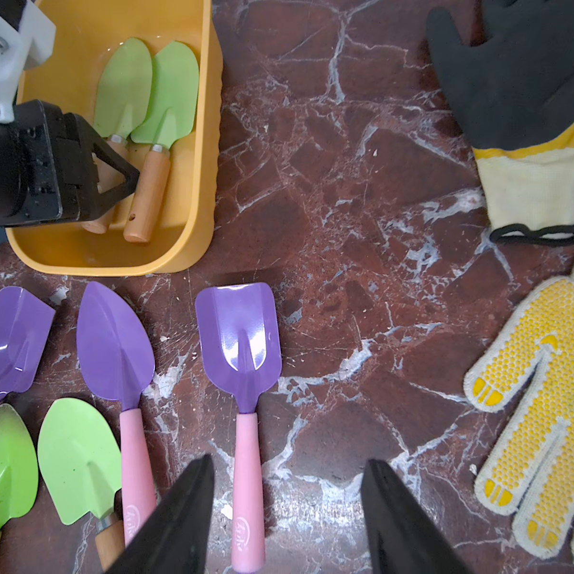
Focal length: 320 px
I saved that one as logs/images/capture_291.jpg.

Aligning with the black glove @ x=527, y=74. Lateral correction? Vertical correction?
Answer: Right: 18.3 cm, up: 11.5 cm
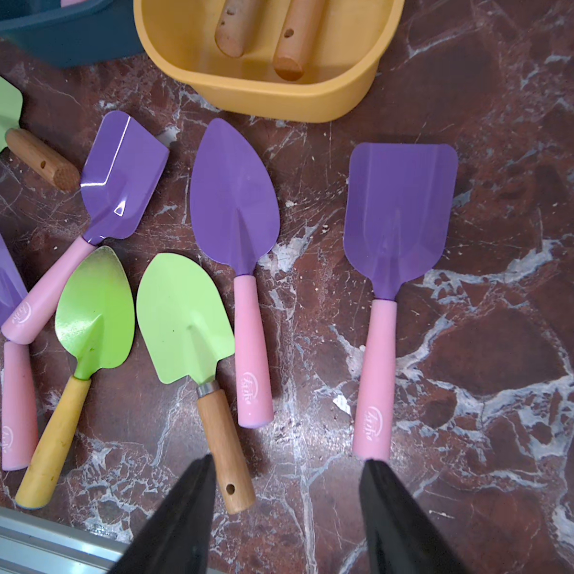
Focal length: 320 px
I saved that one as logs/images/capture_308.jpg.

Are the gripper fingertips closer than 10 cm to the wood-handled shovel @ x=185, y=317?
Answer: No
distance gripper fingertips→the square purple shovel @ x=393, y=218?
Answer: 18.0 cm
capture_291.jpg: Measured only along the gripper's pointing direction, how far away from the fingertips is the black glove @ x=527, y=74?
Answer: 22.8 cm
